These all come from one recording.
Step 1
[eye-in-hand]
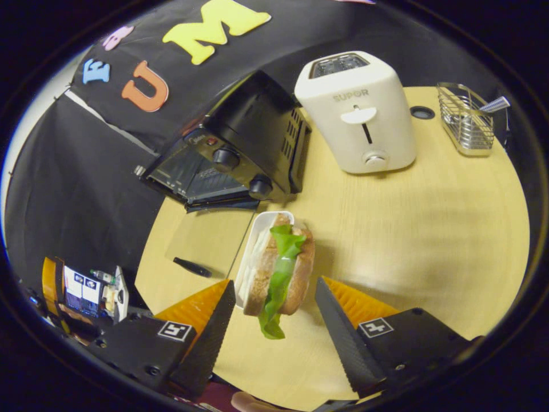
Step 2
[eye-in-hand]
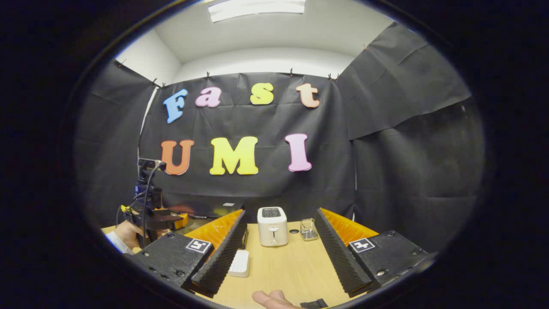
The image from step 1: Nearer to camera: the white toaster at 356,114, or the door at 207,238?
The white toaster.
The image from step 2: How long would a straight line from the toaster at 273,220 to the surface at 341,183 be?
659 millimeters.
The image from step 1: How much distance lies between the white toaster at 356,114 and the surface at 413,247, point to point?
180 millimeters.
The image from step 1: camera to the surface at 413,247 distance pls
164 millimeters.
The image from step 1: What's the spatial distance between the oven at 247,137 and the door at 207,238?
274 millimeters.
